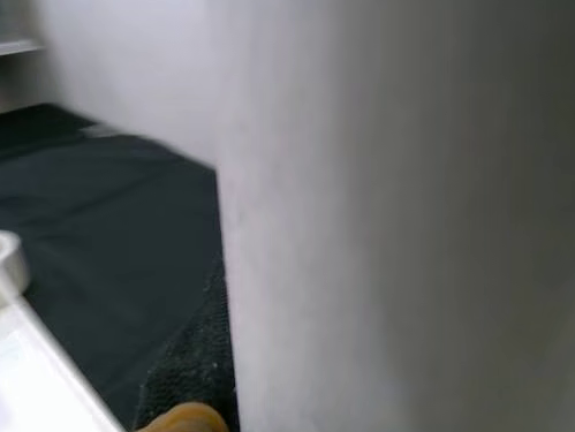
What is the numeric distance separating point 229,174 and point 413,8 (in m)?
0.029

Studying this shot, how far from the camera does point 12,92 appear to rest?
0.864 m

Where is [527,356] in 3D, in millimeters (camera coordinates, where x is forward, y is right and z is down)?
(51, 27, 16)

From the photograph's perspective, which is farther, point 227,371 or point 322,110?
point 227,371

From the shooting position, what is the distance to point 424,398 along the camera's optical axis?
56 mm

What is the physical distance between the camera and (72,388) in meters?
0.259

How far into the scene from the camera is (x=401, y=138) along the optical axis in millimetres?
45

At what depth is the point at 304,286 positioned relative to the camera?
0.056m

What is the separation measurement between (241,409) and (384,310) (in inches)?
1.11

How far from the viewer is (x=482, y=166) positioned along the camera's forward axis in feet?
0.145

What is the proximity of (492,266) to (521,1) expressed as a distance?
0.026m

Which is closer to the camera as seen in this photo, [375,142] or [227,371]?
[375,142]

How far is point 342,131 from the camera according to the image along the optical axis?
4.7 cm

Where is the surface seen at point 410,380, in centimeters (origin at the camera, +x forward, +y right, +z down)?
(5.5, 1.5, 2.0)

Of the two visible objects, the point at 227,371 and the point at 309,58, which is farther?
the point at 227,371

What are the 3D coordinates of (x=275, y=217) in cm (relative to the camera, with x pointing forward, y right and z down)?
(5.5, -0.1, 0.0)

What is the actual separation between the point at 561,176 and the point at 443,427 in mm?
34

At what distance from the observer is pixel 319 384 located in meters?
0.060

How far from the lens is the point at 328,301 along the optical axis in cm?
5.6

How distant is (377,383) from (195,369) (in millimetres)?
26
